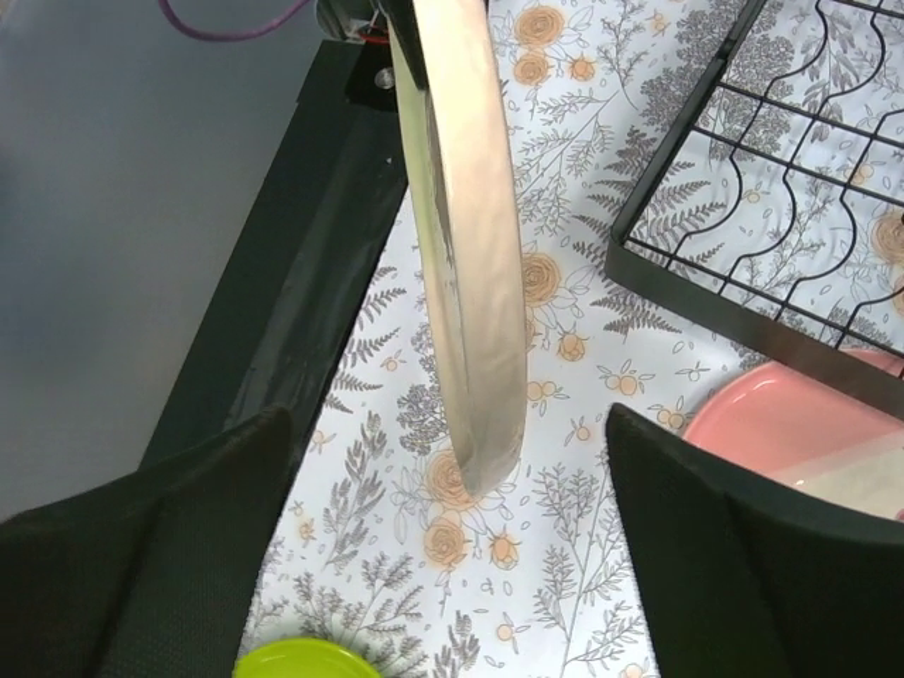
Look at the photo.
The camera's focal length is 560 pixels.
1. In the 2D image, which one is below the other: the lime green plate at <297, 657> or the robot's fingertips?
the lime green plate at <297, 657>
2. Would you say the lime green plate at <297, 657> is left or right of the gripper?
left
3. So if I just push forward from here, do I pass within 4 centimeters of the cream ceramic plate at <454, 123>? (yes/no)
no
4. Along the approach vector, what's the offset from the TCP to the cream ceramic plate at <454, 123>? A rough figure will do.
2 centimeters
